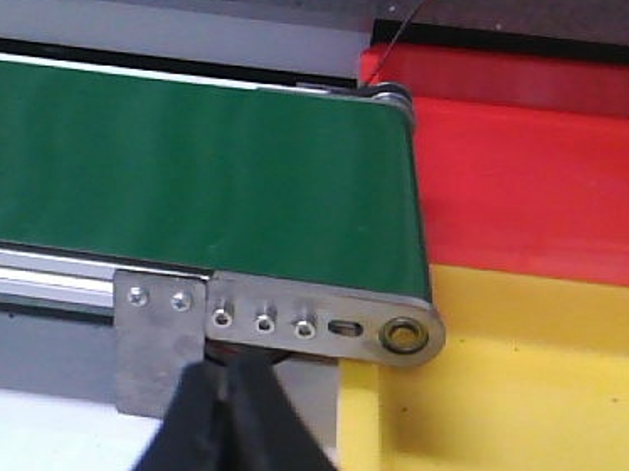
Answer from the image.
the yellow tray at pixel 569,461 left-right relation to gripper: Right.
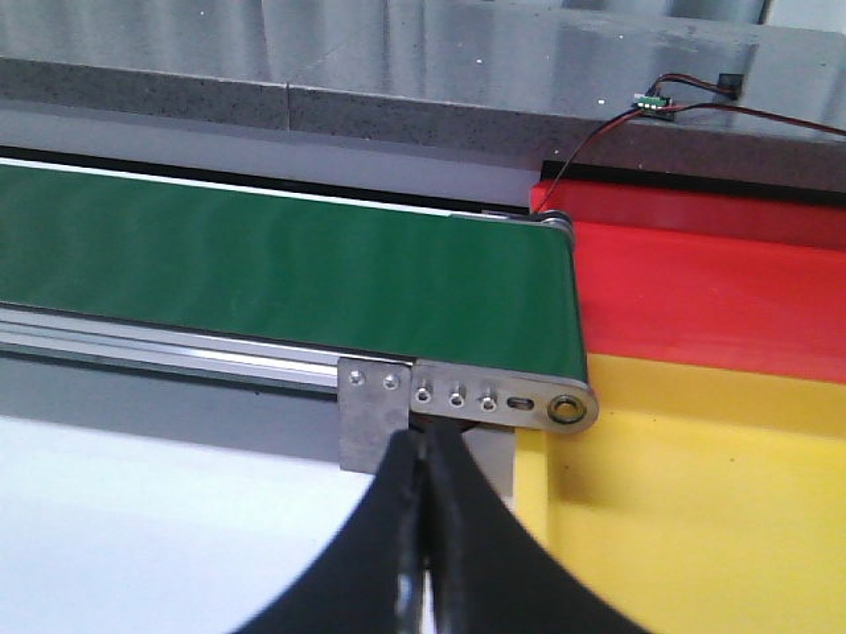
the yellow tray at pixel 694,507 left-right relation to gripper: Right.
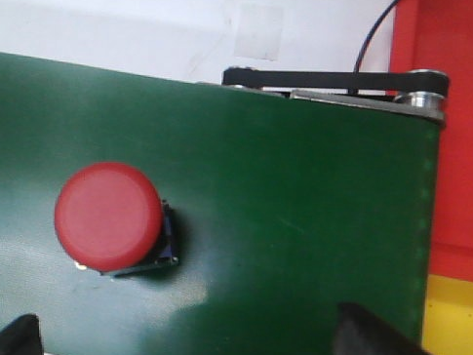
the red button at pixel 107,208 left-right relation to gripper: Left.
